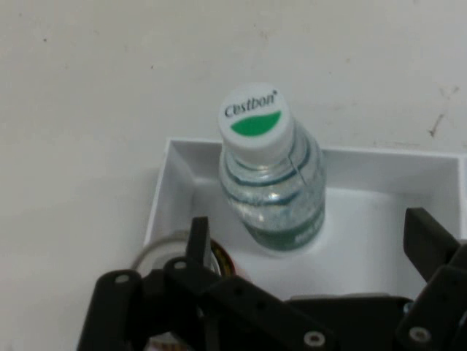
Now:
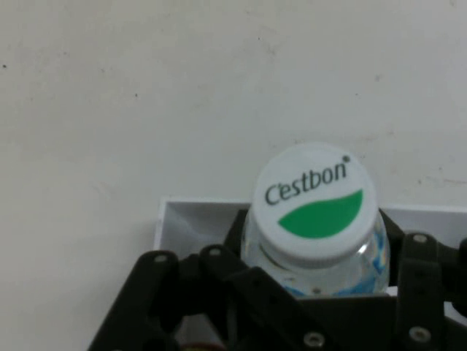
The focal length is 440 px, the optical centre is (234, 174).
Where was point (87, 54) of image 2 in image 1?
[113, 32]
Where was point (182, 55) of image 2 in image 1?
[191, 36]
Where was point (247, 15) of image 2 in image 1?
[247, 6]
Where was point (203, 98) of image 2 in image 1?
[206, 71]
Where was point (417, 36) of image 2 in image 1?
[383, 28]
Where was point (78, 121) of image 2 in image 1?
[104, 85]
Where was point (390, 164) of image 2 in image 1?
[352, 129]
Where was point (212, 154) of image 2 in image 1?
[211, 116]
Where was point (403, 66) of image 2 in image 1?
[370, 51]
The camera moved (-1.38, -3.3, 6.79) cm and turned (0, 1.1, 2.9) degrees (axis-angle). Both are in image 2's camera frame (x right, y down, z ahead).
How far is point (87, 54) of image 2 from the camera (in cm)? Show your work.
Match in image 1: (113, 32)
Lens distortion: small
With the camera's turn undone = (113, 32) rotated by (0, -1.1, -2.9) degrees = (97, 38)
Shift in y = 38 − 54 = -16 px
Pixels from centre = 38 − 174 = -136 px
Depth = (focal length × move down − pixels from centre × move ahead) ÷ shift = (440 × (-3.3) − (-136) × 6.79) ÷ (-16) = (-1452 − (-923.44)) ÷ (-16) = -528.56 ÷ (-16) = 33.0 cm
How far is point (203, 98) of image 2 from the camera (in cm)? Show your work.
Match in image 1: (206, 71)
Lens distortion: small
With the camera's turn undone = (206, 71) rotated by (0, -1.1, -2.9) degrees = (192, 73)
Shift in y = 73 − 98 = -25 px
Pixels from centre = 73 − 174 = -101 px
Depth = (focal length × move down − pixels from centre × move ahead) ÷ shift = (440 × (-3.3) − (-101) × 6.79) ÷ (-25) = (-1452 − (-685.79)) ÷ (-25) = -766.21 ÷ (-25) = 30.6 cm
